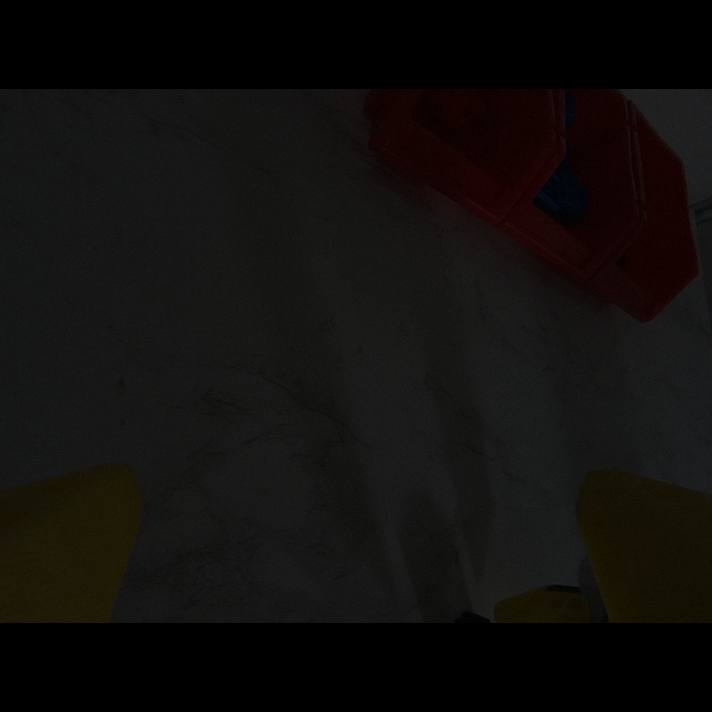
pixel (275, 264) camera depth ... 25 centimeters
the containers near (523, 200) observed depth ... 33 centimeters
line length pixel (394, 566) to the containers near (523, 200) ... 27 centimeters
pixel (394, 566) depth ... 26 centimeters
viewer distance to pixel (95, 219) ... 20 centimeters
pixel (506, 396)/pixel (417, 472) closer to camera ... pixel (417, 472)
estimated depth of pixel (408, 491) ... 27 centimeters
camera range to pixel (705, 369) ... 61 centimeters
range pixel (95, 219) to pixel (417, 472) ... 23 centimeters
